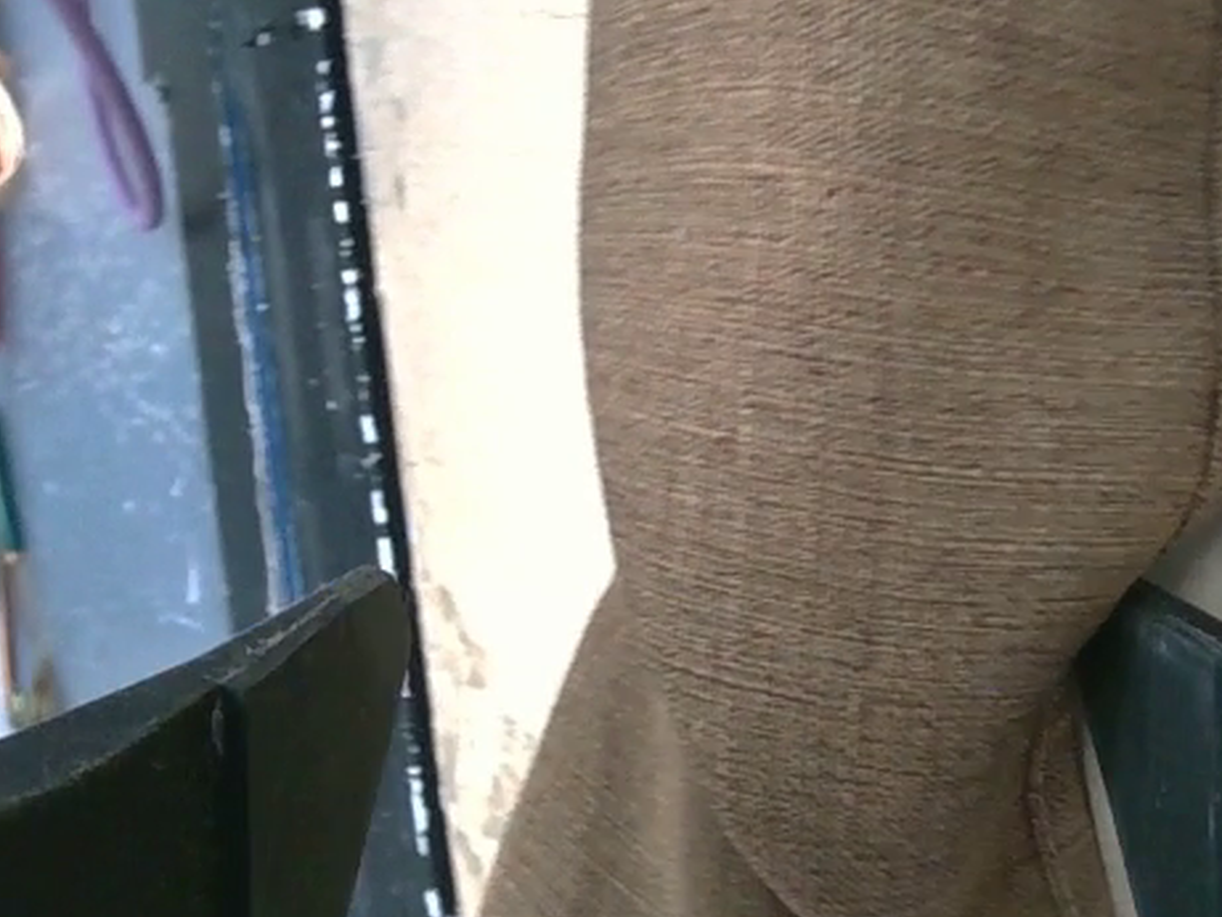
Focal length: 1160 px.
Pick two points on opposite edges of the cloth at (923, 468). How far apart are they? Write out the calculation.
Actual span ≈ 7.1 cm
Edges: (597, 426), (1220, 508)
Apparent span = √((1220 − 597)² + (508 − 426)²) = 628 px
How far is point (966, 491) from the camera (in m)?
0.12
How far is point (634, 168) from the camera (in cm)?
12.9
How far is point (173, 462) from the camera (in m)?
0.40
